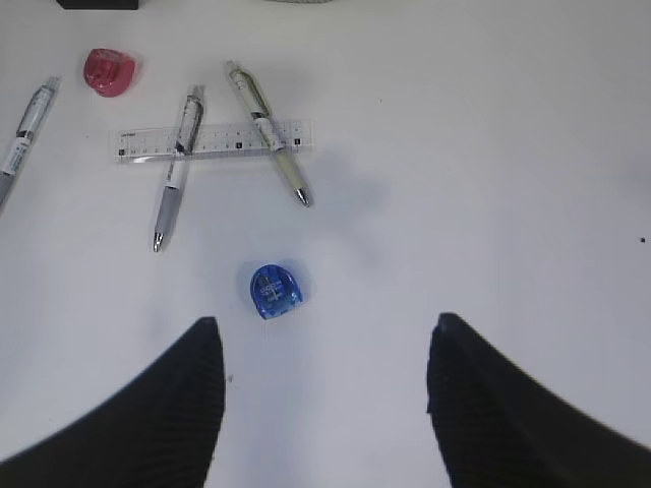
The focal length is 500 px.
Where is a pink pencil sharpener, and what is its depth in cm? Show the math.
Pixel: (109, 68)
Edges: (100, 95), (115, 50)
Size in the image = sqrt((115 - 100)**2 + (95 - 50)**2) = 47 px
Real size ~ 4.1 cm
Distance from the camera = focal length * real size / size in the image = 500 * 4.1 / 47 = 43.6 cm
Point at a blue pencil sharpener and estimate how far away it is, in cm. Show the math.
Pixel: (277, 294)
Edges: (263, 266), (284, 312)
Size in the image = sqrt((284 - 263)**2 + (312 - 266)**2) = 51 px
Real size ~ 4.0 cm
Distance from the camera = focal length * real size / size in the image = 500 * 4.0 / 51 = 39.2 cm
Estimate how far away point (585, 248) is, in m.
0.404
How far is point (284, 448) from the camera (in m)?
0.390
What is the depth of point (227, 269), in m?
0.416
